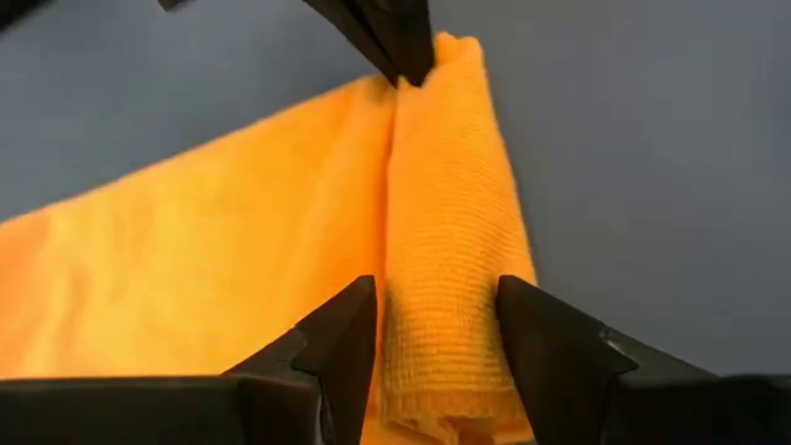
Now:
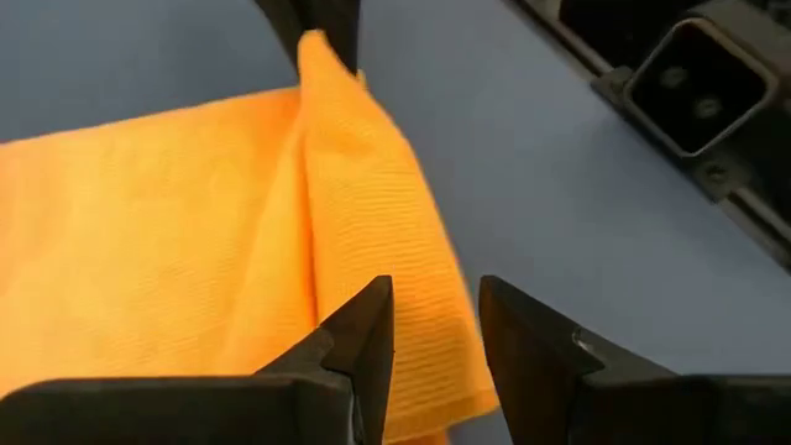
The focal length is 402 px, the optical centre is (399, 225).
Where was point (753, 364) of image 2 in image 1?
out of view
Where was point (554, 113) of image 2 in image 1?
out of view
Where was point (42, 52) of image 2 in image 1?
[226, 85]
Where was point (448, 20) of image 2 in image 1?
out of view
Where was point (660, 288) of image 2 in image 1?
out of view
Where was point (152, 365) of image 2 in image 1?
hidden
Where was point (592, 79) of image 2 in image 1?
out of view
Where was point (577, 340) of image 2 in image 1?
on the gripper
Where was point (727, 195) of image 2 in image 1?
out of view
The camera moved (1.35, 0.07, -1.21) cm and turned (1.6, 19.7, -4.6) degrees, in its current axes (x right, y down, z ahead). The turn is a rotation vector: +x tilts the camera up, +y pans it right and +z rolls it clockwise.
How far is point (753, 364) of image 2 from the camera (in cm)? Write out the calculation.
Match in image 1: out of view, so can't triangulate
Depth by eye ≈ 14.1 cm
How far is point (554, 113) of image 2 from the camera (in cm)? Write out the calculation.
Match in image 1: out of view, so can't triangulate
Depth by eye ≈ 19.3 cm
